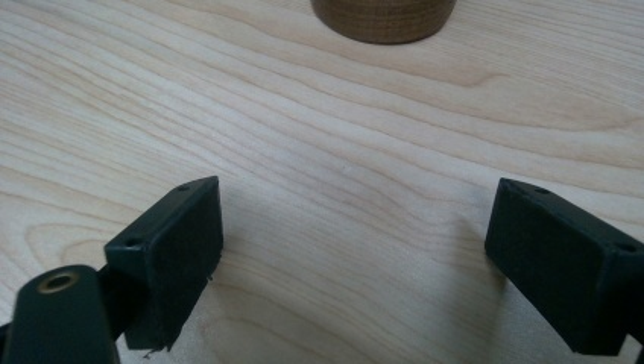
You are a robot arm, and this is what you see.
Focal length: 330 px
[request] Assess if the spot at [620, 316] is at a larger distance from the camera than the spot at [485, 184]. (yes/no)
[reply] No.
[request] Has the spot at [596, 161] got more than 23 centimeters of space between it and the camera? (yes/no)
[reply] No.
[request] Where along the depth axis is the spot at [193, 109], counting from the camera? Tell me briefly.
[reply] About 12.7 centimeters.
